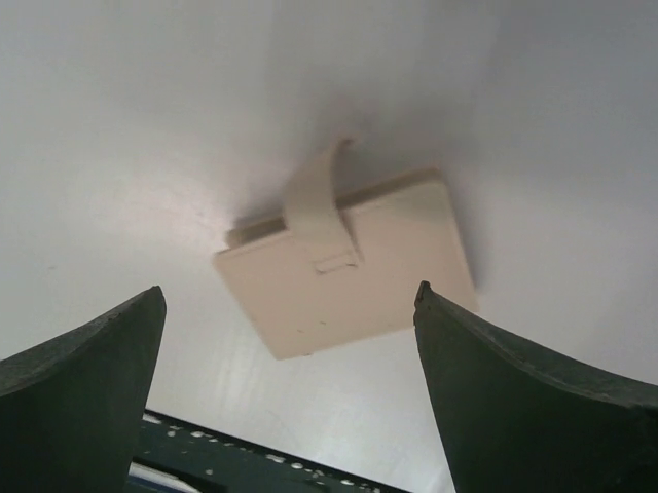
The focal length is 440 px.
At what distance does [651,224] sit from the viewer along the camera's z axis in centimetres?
20.7

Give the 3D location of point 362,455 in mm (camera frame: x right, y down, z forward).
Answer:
(20, 130, 277)

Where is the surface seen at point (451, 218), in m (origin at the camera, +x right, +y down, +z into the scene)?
(0.050, -0.012, 0.188)

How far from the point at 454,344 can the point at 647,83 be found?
147 mm

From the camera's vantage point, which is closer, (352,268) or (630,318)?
(352,268)

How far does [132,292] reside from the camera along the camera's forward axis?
0.241m

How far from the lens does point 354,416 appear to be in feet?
0.870

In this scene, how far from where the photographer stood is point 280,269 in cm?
20.0

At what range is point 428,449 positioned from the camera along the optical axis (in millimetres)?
271

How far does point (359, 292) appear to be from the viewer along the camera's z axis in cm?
20.6

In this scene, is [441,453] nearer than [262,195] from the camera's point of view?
No

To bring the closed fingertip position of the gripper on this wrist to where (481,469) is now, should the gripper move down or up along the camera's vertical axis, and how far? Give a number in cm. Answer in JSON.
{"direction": "down", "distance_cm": 3.2}

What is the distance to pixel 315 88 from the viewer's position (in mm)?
192

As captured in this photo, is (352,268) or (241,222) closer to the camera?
(352,268)

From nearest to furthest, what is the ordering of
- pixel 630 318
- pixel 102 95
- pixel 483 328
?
pixel 483 328 < pixel 102 95 < pixel 630 318

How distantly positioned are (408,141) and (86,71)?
150 mm

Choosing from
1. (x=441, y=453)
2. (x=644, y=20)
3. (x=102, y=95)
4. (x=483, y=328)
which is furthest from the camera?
(x=441, y=453)

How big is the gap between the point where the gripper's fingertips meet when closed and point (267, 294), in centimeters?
6.1

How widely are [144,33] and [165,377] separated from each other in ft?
0.627

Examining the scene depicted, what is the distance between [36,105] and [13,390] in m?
0.188

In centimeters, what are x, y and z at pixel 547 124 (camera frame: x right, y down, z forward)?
(9.1, -5.1, 19.3)

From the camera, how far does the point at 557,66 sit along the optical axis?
0.184m

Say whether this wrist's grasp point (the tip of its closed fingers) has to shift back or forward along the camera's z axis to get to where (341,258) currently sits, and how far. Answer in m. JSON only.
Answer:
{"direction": "forward", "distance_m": 0.046}

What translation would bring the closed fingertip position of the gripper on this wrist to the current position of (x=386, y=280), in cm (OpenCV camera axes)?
(3.9, -0.1, 5.4)

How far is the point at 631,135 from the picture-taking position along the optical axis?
193mm

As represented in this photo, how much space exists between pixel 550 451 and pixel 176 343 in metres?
0.220

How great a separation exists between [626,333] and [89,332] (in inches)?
9.55
